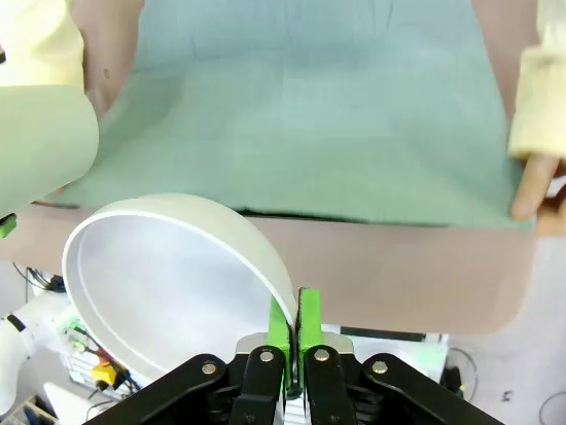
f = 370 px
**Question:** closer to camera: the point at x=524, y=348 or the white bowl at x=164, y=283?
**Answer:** the white bowl at x=164, y=283

